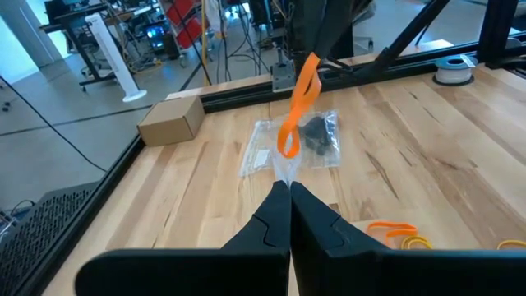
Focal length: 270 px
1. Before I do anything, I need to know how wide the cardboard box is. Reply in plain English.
The cardboard box has a width of 13.5 cm.
